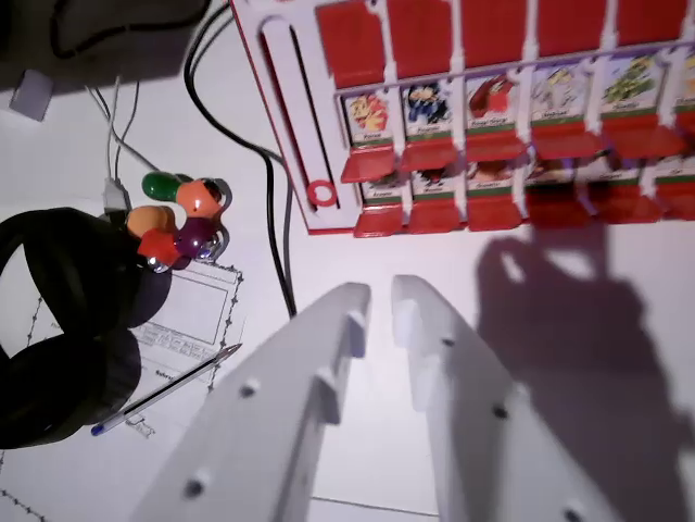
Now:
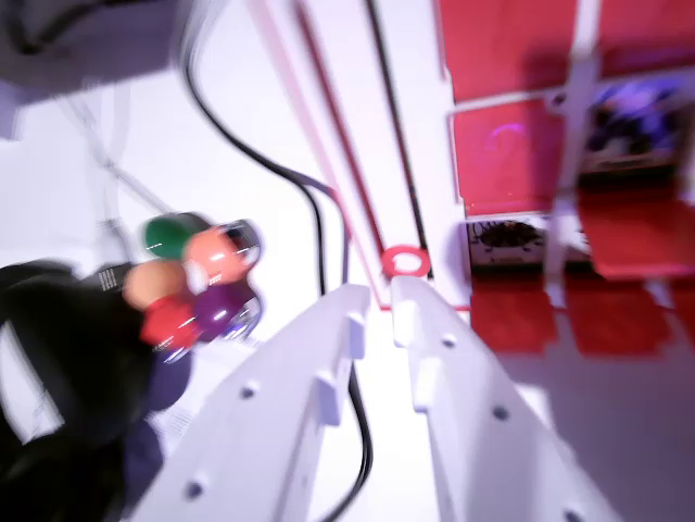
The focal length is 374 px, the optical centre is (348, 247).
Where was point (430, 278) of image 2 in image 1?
[339, 209]
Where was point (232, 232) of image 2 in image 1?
[210, 183]
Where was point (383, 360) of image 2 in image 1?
[309, 273]
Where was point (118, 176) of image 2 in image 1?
[124, 147]
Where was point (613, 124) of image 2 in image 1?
[417, 107]
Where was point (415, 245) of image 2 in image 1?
[326, 179]
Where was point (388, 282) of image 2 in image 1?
[312, 211]
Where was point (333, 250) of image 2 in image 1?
[281, 199]
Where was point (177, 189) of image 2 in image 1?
[171, 158]
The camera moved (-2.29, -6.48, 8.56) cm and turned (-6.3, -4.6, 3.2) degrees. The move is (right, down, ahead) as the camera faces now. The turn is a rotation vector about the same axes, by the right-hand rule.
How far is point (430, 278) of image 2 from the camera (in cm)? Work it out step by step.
In image 1: (339, 209)
Lens distortion: small
Corrected for the turn = (339, 209) rotated by (6.3, 4.6, -3.2) degrees = (366, 166)
Parallax in y = 166 - 278 = -112 px
Pixels from centre = 166 - 247 = -81 px
Depth = (focal length × move down - pixels from centre × move ahead) / parallax = (374 × (-6.48) - (-81) × 8.56) / (-112) = (-2423.52 - (-693.36)) / (-112) = -1730.16 / (-112) = 15.4 cm
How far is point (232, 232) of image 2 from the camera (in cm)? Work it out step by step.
In image 1: (210, 183)
Lens distortion: small
Corrected for the turn = (210, 183) rotated by (6.3, 4.6, -3.2) degrees = (236, 149)
Parallax in y = 149 - 232 = -83 px
Pixels from centre = 149 - 247 = -98 px
Depth = (focal length × move down - pixels from centre × move ahead) / parallax = (374 × (-6.48) - (-98) × 8.56) / (-83) = (-2423.52 - (-838.88)) / (-83) = -1584.64 / (-83) = 19.1 cm
